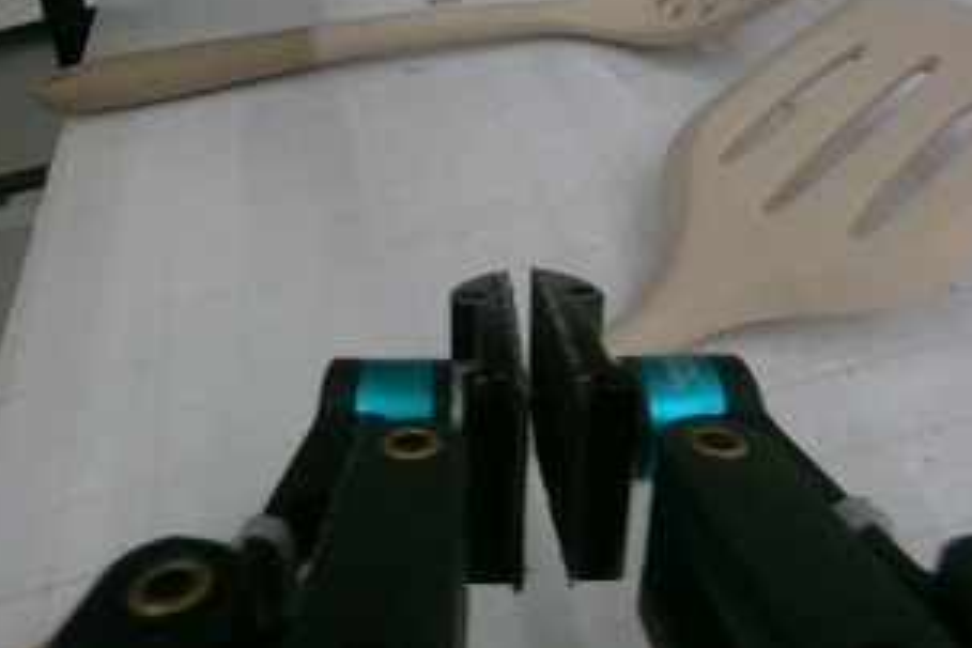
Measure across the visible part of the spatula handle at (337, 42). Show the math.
Actual span ≈ 21.0 cm
Endpoints: (39, 96), (554, 4)
Span in the image = √((554 - 39)² + (96 - 4)²) = 523 px
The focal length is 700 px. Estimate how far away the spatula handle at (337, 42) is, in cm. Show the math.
Depth = focal length × actual span / span in the image = 700 × 21.0 / 523 = 28.1 cm
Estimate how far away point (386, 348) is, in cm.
18.7
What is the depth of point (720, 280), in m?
0.17
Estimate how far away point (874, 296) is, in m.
0.15
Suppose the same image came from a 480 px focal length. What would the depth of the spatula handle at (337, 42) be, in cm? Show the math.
Depth = focal length × actual span / span in the image = 480 × 21.0 / 523 = 19.3 cm
